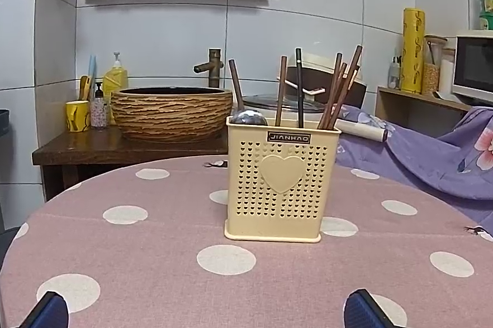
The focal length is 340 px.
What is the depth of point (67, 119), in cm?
113.2
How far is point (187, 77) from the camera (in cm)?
129.4
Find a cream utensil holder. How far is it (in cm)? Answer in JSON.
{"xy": [281, 167], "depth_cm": 41.6}
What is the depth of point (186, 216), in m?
0.524
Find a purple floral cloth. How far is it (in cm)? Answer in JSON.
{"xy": [489, 177], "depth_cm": 66.5}
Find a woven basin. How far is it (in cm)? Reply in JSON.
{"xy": [150, 114], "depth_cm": 91.6}
